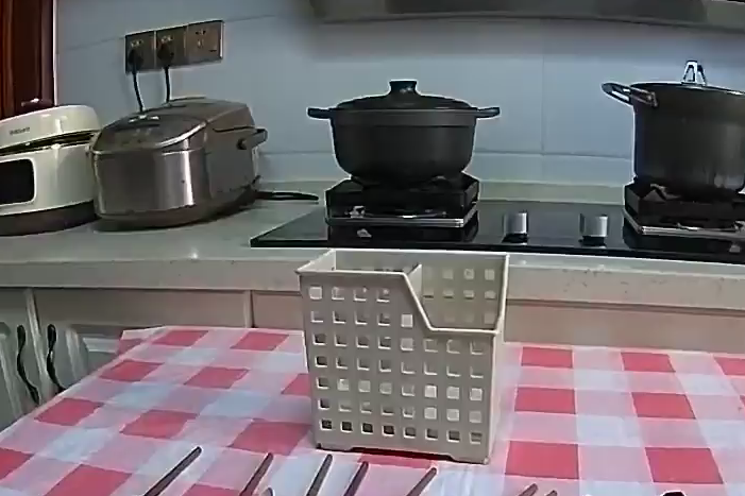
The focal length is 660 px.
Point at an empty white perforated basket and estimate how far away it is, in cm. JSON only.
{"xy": [400, 355], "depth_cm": 47.7}
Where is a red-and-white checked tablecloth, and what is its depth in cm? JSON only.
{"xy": [671, 472], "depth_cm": 46.5}
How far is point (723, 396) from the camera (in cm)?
59.3
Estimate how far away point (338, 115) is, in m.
0.959
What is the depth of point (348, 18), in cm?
115.4
